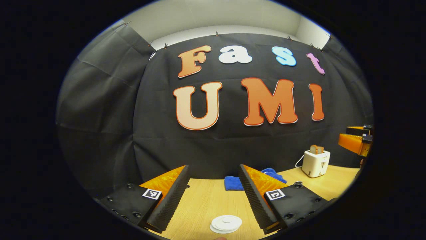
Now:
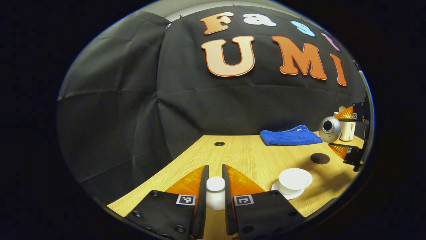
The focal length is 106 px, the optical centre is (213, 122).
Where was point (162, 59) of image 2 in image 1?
[139, 103]
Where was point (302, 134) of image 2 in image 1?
hidden
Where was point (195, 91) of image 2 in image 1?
[165, 139]
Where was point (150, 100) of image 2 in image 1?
[127, 142]
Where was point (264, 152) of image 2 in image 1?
[221, 196]
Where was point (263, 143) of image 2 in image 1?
[223, 188]
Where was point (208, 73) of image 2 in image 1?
[177, 124]
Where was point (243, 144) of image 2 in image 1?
[205, 189]
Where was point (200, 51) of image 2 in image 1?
[172, 97]
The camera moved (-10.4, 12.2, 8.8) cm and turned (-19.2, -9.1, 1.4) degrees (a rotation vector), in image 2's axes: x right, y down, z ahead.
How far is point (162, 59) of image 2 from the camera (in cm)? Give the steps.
Same point in image 1: (139, 103)
Lens distortion: too large to triangulate
Estimated depth ≈ 55.5 cm
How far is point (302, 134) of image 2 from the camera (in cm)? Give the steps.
Same point in image 1: hidden, so can't triangulate
Estimated depth ≈ 43.4 cm
